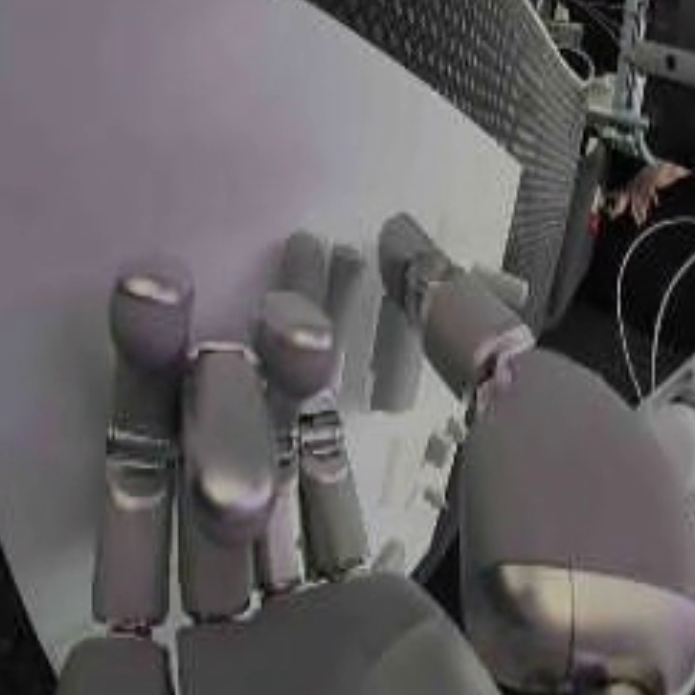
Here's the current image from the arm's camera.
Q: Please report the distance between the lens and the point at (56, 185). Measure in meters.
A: About 0.074 meters.
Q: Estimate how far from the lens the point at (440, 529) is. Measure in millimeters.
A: About 492 millimeters.
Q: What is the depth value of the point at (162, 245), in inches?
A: About 4.0 inches.
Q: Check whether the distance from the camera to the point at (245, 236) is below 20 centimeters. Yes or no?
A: Yes.
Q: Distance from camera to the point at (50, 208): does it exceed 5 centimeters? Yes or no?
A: Yes.
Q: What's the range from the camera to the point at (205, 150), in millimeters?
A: About 102 millimeters.
